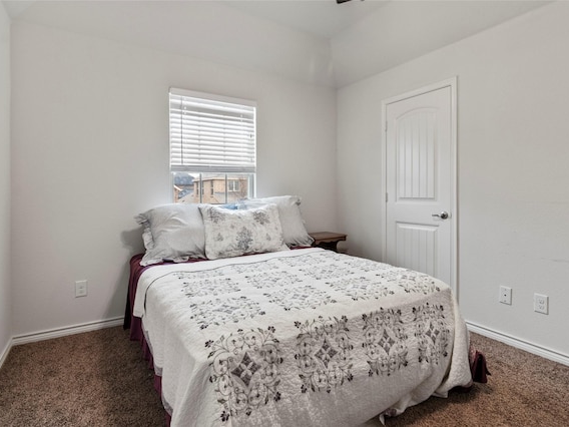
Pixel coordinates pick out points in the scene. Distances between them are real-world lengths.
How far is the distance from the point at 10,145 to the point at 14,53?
66cm

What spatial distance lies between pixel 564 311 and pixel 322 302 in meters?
1.79

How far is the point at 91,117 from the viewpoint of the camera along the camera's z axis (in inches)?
104

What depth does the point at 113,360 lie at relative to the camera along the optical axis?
2.18m

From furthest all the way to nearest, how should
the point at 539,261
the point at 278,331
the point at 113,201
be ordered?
1. the point at 113,201
2. the point at 539,261
3. the point at 278,331

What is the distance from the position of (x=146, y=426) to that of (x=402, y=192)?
2.69m

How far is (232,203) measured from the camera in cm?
302

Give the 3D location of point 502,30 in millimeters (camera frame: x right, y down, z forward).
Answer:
(1594, -1337, 2345)

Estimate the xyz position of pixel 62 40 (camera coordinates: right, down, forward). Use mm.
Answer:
(-1682, -1312, 2520)

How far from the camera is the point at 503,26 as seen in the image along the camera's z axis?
2.34 meters

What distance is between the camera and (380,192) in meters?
3.39

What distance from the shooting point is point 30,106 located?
243 centimetres

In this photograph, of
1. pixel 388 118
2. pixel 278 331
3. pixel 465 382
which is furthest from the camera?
pixel 388 118

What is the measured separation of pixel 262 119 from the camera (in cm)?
343

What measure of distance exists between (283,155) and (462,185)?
179 centimetres

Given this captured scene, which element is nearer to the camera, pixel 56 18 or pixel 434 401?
pixel 434 401

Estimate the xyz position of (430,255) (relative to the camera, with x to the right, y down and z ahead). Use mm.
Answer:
(1319, 375, 2915)

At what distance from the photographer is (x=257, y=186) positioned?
341 cm

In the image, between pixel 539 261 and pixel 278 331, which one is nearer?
pixel 278 331

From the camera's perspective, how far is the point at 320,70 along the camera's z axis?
3631 millimetres

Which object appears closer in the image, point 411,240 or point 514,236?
point 514,236

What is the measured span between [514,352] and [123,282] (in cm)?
304

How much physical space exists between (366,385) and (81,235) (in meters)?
2.39
